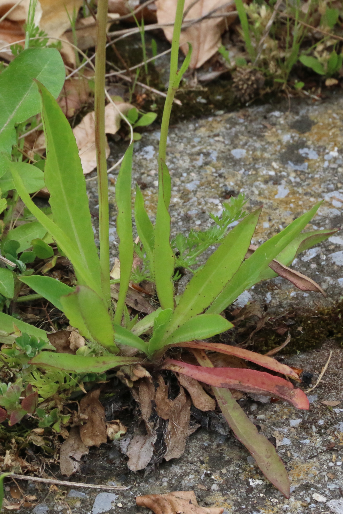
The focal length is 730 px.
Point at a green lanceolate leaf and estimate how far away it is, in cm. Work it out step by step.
Pixel: (68, 186)
Edge pixels: (40, 84), (99, 292)
Apparent size = √((99 - 40)² + (292 - 84)²) = 216 px
Actual size ≈ 11.6 cm
Distance = focal length × actual size / apparent size = 730 × 11.6 / 216 = 39.2 cm
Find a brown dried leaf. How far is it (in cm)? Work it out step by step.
Pixel: (174, 418)
Edge pixels: (160, 375), (178, 457)
Apparent size = √((178 - 160)² + (457 - 375)²) = 84 px
Actual size ≈ 4.6 cm
Distance = focal length × actual size / apparent size = 730 × 4.6 / 84 = 40.0 cm
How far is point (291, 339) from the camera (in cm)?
44.2
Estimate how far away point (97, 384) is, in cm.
40.5
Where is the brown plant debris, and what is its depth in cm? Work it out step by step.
Pixel: (93, 420)
Edge pixels: (92, 390), (94, 445)
Apparent size = √((94 - 92)² + (445 - 390)²) = 55 px
Actual size ≈ 3.0 cm
Distance = focal length × actual size / apparent size = 730 × 3.0 / 55 = 39.8 cm
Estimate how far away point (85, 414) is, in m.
0.393
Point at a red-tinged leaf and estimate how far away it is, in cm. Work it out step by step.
Pixel: (243, 381)
Edge pixels: (163, 363), (306, 397)
Apparent size = √((306 - 163)² + (397 - 363)²) = 147 px
Actual size ≈ 7.7 cm
Distance = focal length × actual size / apparent size = 730 × 7.7 / 147 = 38.2 cm
